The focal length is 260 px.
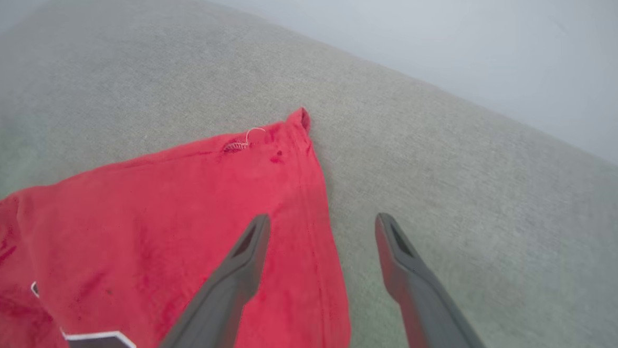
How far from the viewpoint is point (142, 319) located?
0.164m

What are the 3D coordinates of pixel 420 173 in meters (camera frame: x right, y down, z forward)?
(0.094, -0.001, 0.217)

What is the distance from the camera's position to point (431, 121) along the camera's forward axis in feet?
0.802

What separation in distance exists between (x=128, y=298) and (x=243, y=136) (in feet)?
0.475

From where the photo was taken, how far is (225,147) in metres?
0.230

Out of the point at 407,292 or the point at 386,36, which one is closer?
the point at 407,292

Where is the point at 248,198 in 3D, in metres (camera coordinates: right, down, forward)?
(-0.048, 0.020, 0.205)

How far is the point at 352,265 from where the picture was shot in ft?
0.608

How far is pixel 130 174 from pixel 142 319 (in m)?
0.117

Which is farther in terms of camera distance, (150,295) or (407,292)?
(150,295)

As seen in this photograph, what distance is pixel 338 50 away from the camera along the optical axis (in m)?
0.298

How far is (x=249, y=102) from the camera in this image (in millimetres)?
260

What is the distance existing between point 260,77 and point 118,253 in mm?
203

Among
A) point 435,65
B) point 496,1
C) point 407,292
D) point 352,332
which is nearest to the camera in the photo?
point 407,292

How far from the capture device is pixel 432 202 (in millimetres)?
205

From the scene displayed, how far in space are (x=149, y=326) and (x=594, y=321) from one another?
0.298 metres

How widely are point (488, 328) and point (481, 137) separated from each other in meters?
0.158

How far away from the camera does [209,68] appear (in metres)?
0.287

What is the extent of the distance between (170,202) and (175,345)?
17.2 centimetres

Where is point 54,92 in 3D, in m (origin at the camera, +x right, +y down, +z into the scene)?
(-0.289, -0.093, 0.291)

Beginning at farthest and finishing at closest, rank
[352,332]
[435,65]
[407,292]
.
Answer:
1. [435,65]
2. [352,332]
3. [407,292]

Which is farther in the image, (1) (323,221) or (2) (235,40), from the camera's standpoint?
(2) (235,40)

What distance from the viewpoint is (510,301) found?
0.560 feet
